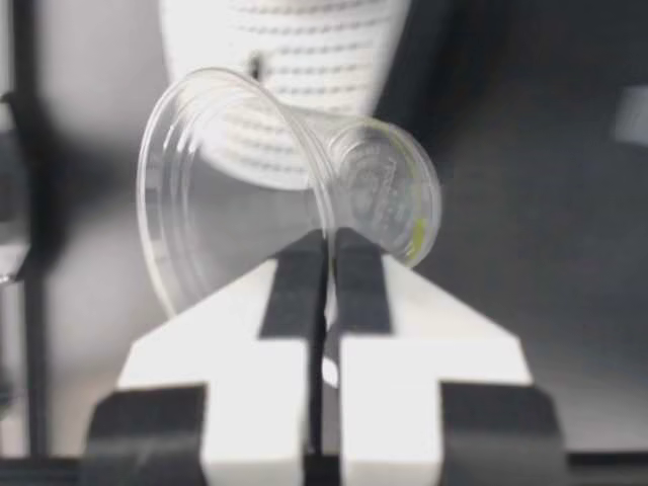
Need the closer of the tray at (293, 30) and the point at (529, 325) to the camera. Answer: Looks like the point at (529, 325).
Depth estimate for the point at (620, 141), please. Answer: Looks like 21.6 cm.
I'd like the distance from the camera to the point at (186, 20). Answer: Around 35.1 cm.
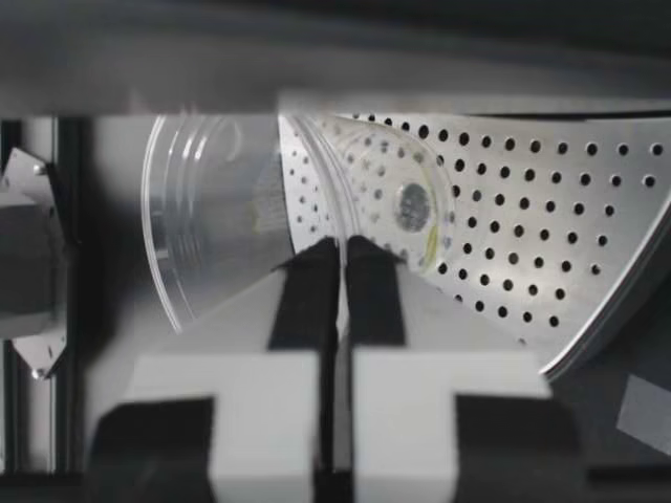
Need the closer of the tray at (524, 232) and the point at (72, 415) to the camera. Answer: Looks like the tray at (524, 232).
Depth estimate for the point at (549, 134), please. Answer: Looks like 19.6 cm.
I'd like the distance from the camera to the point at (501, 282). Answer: Around 21.3 cm.
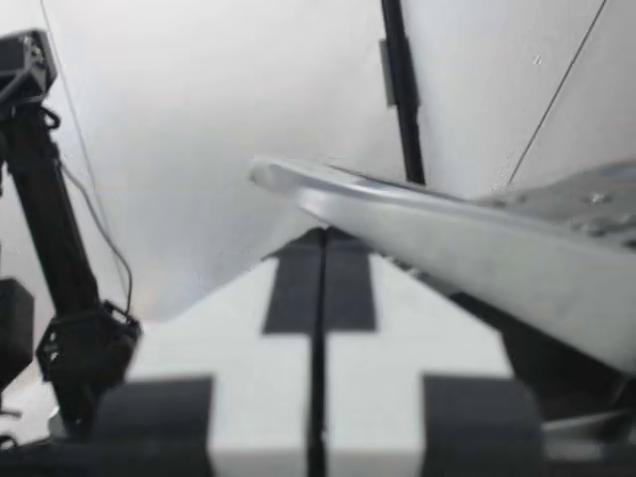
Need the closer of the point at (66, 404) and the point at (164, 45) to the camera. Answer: Looks like the point at (66, 404).
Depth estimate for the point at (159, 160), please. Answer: Looks like 84.7 cm.
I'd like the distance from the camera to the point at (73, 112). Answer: Around 83.9 cm.
